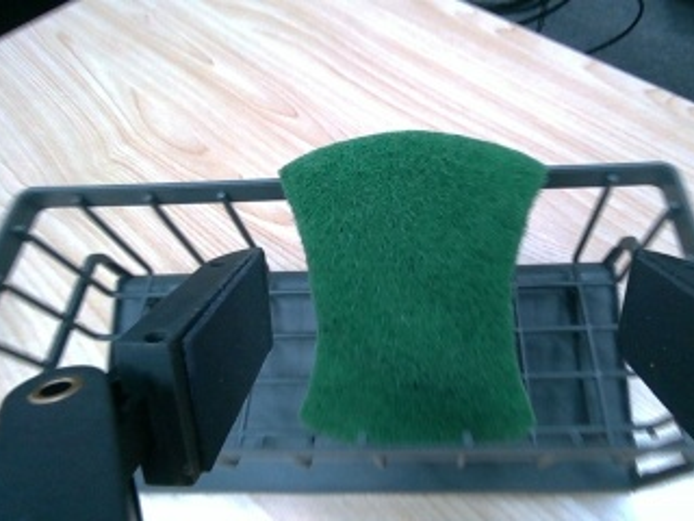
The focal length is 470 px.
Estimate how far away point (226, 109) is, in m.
0.337
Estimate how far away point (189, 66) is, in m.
0.365
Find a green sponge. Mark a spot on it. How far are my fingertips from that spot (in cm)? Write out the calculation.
Where the fingertips would meet: pixel (444, 287), depth ~ 11.2 cm
Green sponge: pixel (413, 200), depth ~ 13.4 cm
Forward = object depth - fingertip depth = 13.4 - 11.2 = 2.2 cm
Right of the fingertips ~ -0.7 cm
Down from the fingertips ~ -2.3 cm
Total distance = sqrt(forward**2 + right**2 + down**2) = sqrt(2.2**2 + (-0.7)**2 + (-2.3)**2) = 3.3 cm
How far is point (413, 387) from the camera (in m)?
0.139
